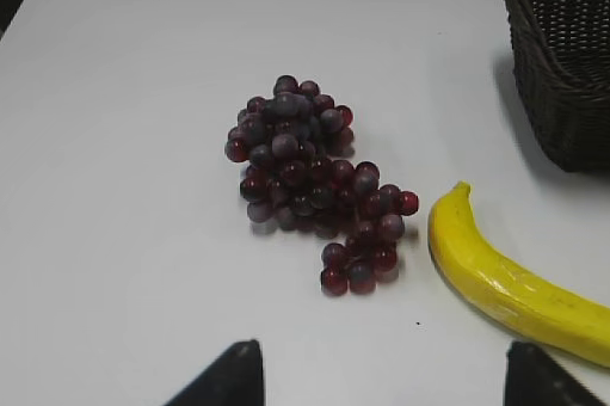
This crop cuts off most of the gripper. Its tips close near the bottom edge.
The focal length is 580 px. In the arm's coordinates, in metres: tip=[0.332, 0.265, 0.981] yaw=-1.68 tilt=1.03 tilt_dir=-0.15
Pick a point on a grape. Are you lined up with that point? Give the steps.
Grape: pixel (312, 174)
Going straight down, the gripper lands: below the picture
Error right in the picture ≈ -0.035 m
Error up in the picture ≈ 0.234 m
Picture right, in the arm's axes = (cos(yaw), sin(yaw)) = (cos(-1.68), sin(-1.68)) = (-0.109, -0.994)
Picture up, in the arm's axes = (-sin(yaw), cos(yaw)) = (0.994, -0.109)
Move = error right · picture right + error up · picture up = -0.035 · (-0.109, -0.994) + 0.234 · (0.994, -0.109) = (0.236, 0.009) m
New position = tip + move = (0.332, 0.265) + (0.236, 0.009) = (0.568, 0.274) m
Distance to move = √(0.236² + 0.009²) = 0.236 m
Lined up (within 0.02 m)? 0.236 ≥ 0.02, so no
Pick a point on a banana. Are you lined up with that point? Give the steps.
Banana: pixel (525, 295)
Going straight down, the gripper lands: below the picture
Error right in the picture ≈ 0.104 m
Error up in the picture ≈ 0.148 m
Picture right, in the arm's axes = (cos(yaw), sin(yaw)) = (cos(-1.68), sin(-1.68)) = (-0.109, -0.994)
Picture up, in the arm's axes = (-sin(yaw), cos(yaw)) = (0.994, -0.109)
Move = error right · picture right + error up · picture up = 0.104 · (-0.109, -0.994) + 0.148 · (0.994, -0.109) = (0.136, -0.120) m
New position = tip + move = (0.332, 0.265) + (0.136, -0.120) = (0.468, 0.145) m
Distance to move = √(0.136² + (-0.120)²) = 0.181 m
Lined up (within 0.02 m)? 0.181 ≥ 0.02, so no
